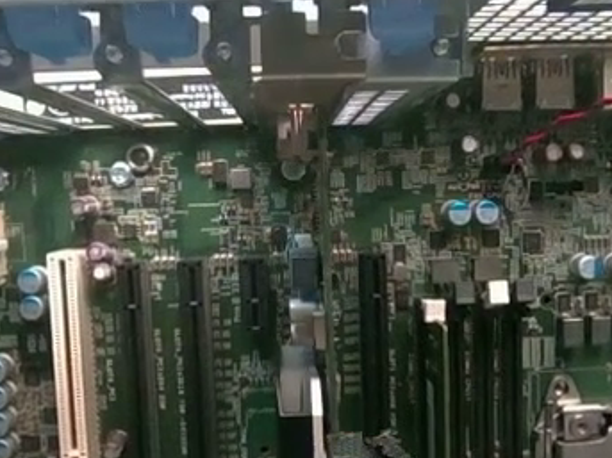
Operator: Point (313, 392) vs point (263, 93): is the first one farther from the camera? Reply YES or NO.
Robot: YES
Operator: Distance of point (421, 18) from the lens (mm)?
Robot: about 121mm
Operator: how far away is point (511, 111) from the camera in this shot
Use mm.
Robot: about 240mm
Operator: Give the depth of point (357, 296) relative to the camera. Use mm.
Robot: about 243mm
